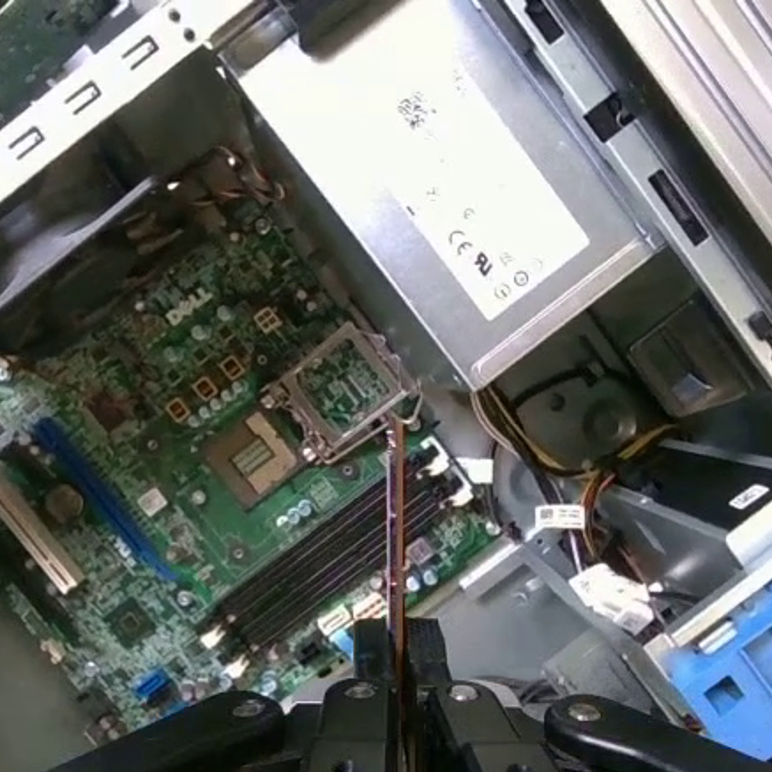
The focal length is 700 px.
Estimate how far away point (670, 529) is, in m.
0.286
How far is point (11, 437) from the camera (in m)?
0.374
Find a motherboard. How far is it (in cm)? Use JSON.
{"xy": [165, 486], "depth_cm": 37.7}
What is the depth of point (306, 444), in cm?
37.3
